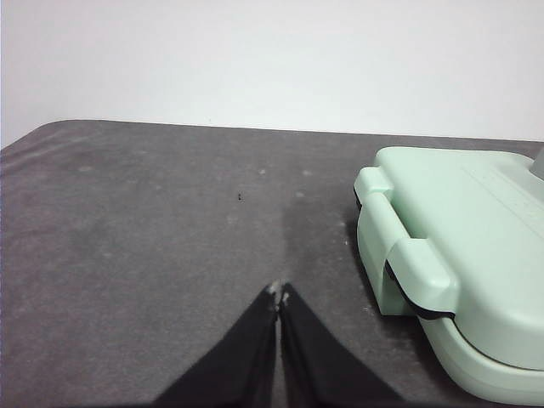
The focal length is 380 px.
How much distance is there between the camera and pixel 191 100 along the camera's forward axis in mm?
687

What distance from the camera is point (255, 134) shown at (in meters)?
0.69

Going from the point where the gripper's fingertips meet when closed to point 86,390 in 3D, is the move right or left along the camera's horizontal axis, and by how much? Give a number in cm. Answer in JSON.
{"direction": "left", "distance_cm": 11.8}

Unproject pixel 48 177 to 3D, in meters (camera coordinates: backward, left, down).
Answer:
(-0.487, 0.288, -0.034)

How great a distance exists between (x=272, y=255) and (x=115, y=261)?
5.60 inches

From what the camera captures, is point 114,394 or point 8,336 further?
point 8,336

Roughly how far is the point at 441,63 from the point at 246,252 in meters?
0.53

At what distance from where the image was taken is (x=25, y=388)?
0.768 ft

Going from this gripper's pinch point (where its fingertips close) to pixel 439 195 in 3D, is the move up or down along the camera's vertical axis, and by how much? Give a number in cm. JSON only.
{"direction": "up", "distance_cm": 3.6}

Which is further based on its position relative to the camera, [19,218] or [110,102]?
[110,102]

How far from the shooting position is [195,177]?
0.51m

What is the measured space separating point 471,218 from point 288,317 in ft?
0.73

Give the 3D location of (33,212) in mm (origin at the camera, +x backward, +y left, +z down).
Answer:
(-412, 260, 8)

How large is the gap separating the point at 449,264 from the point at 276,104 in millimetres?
521

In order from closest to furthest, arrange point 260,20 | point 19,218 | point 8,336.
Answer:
point 8,336 → point 19,218 → point 260,20

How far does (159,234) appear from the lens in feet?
1.28

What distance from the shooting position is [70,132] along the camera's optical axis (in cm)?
63.7

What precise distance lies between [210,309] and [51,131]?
1.652ft

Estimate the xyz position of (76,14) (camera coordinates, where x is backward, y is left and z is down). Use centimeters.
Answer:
(-61.2, 32.0, -30.0)

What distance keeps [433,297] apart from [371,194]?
0.13 metres

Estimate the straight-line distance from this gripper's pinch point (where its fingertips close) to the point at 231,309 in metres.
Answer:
0.19

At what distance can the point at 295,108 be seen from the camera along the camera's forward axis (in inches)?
27.68

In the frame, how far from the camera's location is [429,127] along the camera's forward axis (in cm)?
73.5

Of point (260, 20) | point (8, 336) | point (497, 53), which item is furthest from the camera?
point (497, 53)

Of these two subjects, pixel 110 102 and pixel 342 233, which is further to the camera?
pixel 110 102

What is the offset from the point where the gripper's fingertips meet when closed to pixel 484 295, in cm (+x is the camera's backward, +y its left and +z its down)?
(-8.5, -11.0, 1.9)

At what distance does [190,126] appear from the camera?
703mm
